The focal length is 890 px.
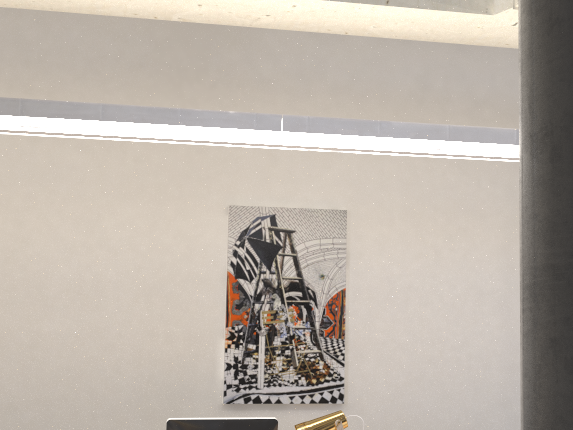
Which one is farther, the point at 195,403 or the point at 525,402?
the point at 195,403

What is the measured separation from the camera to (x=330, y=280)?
5423 mm

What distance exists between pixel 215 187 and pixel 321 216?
67 cm

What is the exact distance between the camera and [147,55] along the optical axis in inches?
216

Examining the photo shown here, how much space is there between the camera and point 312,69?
221 inches

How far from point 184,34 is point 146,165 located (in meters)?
0.85

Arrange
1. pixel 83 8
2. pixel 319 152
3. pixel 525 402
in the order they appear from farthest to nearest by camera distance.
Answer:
pixel 319 152 → pixel 83 8 → pixel 525 402

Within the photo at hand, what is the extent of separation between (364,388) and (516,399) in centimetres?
100

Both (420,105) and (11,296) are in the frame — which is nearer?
(11,296)

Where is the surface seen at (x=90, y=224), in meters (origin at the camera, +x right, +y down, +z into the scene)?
(-1.15, 0.06, 5.31)

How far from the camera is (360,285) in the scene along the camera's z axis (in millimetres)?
5490

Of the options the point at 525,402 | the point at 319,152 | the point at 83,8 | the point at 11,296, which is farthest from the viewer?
the point at 319,152

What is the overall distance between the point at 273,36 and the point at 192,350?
201cm

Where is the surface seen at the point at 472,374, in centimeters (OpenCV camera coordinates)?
(118, 101, 553)

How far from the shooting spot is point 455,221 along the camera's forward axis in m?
5.63

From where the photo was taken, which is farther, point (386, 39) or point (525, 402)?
point (386, 39)

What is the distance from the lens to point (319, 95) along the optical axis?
5598 millimetres

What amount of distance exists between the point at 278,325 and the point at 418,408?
1026 millimetres

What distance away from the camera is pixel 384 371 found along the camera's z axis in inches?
215

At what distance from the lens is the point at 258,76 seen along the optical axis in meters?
5.56

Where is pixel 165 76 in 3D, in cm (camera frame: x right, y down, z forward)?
(-73, -84, 548)

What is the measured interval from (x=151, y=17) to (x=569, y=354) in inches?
143

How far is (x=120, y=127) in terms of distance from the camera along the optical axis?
3.80m
